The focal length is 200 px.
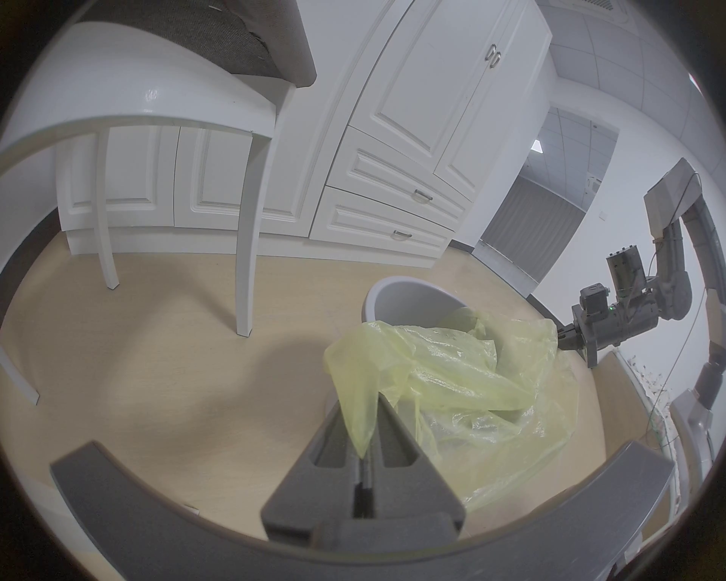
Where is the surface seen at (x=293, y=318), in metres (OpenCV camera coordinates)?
(-0.164, 0.064, 0.447)

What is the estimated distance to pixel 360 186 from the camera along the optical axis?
1.910 ft

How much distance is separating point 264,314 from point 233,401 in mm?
209

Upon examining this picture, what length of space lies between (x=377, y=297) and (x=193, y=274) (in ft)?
1.622

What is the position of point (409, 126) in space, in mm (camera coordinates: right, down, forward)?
(149, -525, 500)

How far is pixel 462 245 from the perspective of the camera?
225.5cm

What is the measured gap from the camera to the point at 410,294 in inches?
11.29

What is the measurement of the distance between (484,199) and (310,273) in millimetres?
2228

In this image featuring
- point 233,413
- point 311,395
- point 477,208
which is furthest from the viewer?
point 477,208

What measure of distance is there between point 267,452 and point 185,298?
36.3 cm

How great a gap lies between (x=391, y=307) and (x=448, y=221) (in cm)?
83.4

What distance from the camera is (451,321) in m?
0.286

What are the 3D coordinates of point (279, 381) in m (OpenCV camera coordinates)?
(-0.149, 0.161, 0.315)

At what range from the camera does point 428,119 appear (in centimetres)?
50.2

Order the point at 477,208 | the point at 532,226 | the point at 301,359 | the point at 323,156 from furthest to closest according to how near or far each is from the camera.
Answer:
the point at 532,226 > the point at 477,208 > the point at 323,156 > the point at 301,359

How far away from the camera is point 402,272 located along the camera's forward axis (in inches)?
36.58

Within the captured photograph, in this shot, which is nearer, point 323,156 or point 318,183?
point 323,156

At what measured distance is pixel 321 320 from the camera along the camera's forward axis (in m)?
0.480

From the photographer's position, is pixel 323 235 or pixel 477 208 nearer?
pixel 323 235

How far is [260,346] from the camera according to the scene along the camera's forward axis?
35.3cm

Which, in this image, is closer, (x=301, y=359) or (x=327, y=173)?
(x=301, y=359)

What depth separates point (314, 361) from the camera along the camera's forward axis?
0.379 metres

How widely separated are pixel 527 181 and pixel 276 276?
7.595m
